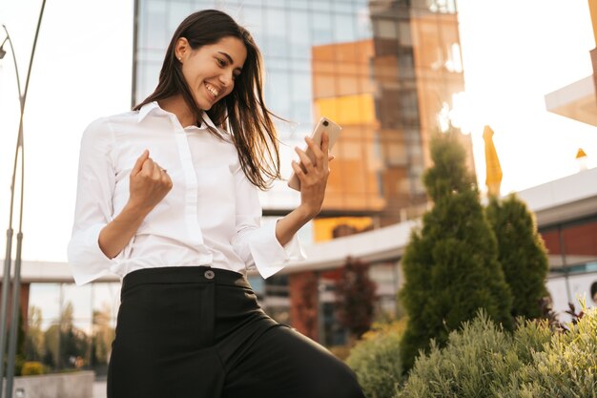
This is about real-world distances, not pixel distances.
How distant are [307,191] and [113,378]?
0.76 m

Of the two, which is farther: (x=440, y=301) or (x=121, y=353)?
(x=440, y=301)

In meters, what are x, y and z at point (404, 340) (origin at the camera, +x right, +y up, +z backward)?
(1.19, -1.58, -6.61)

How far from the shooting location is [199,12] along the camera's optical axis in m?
2.12

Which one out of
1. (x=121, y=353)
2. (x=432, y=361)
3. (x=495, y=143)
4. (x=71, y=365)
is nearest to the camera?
(x=121, y=353)

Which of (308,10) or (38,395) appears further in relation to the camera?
(308,10)

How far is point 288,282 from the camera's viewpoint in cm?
2523

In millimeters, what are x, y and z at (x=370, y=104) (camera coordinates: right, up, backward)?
(3491, 4578, -28656)

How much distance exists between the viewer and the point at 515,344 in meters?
3.64

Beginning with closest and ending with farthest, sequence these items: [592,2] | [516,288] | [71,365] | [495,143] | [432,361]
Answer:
1. [432,361]
2. [592,2]
3. [516,288]
4. [495,143]
5. [71,365]

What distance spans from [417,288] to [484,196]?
9.63 meters

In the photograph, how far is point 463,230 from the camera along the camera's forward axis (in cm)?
694

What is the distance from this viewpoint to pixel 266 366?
1.62m

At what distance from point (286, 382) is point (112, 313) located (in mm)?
26775

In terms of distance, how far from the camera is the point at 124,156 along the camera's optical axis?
1964mm

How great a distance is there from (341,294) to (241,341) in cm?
1847

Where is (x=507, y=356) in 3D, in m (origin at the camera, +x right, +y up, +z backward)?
(1.17, -0.88, -3.31)

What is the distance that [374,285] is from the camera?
1959cm

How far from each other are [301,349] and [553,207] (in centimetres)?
1343

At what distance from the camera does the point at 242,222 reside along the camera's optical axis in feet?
6.86

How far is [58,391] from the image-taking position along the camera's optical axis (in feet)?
58.0

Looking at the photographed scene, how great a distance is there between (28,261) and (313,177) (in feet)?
79.6

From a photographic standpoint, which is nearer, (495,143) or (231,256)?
(231,256)
